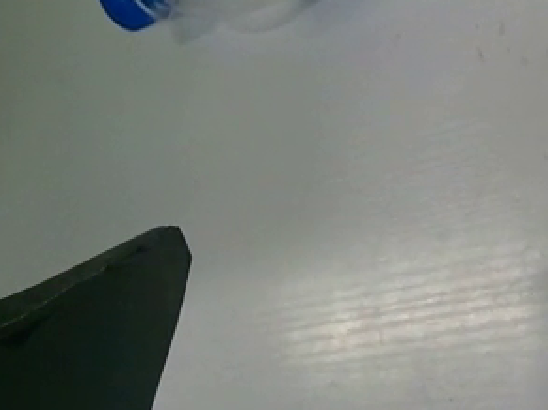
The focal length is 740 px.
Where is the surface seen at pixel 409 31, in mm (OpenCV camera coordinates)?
(58, -74, 308)

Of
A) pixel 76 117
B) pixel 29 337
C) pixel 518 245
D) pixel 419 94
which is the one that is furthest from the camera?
pixel 76 117

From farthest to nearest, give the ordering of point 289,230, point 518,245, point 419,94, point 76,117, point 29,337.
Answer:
point 76,117 > point 289,230 > point 419,94 > point 518,245 > point 29,337

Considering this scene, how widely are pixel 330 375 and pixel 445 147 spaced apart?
10.5 centimetres

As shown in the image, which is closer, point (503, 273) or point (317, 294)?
point (503, 273)

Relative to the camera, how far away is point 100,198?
1.281 ft

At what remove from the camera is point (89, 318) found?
0.118 m

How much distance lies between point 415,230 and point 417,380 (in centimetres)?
5.9

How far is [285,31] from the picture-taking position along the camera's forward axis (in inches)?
13.49

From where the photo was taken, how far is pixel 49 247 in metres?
0.405

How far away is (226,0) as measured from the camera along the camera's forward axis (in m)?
0.340

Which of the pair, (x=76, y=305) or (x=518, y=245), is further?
(x=518, y=245)

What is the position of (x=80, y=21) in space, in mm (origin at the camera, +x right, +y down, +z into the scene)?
(-102, -99, 416)

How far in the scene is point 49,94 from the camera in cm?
42.0

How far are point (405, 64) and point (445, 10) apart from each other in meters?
0.028

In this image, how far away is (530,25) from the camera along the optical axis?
0.279m

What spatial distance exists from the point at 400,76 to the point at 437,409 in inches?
5.35

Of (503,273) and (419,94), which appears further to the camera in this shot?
(419,94)

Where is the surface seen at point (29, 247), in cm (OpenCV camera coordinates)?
(-12.3, 2.1, 41.3)

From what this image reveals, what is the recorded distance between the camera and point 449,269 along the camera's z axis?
287 mm

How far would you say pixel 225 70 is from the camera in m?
0.359

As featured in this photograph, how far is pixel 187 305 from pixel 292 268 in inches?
2.26

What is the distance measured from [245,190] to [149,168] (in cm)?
5.8
